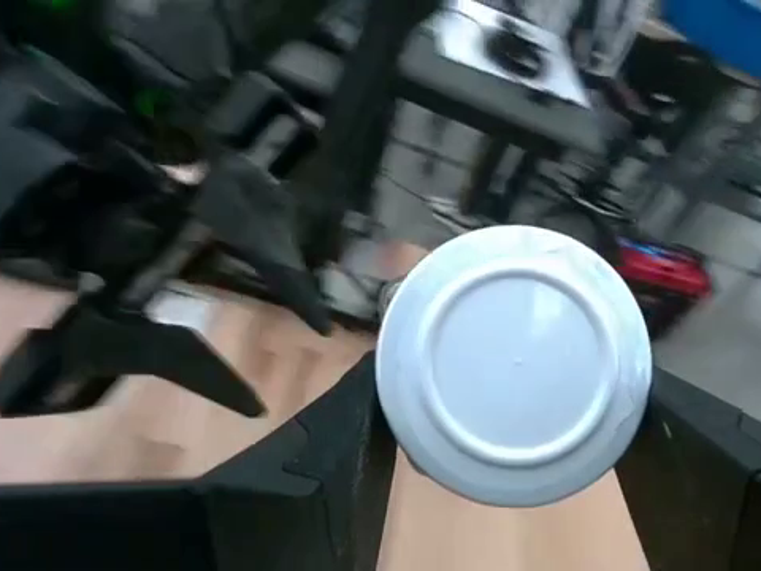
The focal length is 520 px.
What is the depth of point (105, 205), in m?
0.221
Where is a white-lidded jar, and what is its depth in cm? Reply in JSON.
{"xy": [514, 364], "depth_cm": 8.1}
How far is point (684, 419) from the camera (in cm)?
7.4
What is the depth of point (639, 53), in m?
2.322
